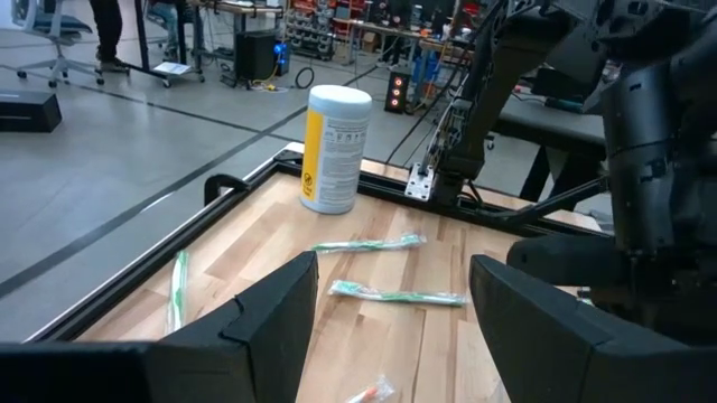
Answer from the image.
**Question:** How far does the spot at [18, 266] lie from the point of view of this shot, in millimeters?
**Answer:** 1545

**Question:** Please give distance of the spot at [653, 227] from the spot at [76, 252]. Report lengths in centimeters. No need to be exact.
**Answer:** 210

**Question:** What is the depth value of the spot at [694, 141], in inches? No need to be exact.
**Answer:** 8

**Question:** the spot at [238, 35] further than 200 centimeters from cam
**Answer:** Yes

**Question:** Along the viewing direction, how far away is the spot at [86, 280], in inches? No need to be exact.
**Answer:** 61

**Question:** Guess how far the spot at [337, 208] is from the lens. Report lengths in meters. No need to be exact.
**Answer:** 0.68

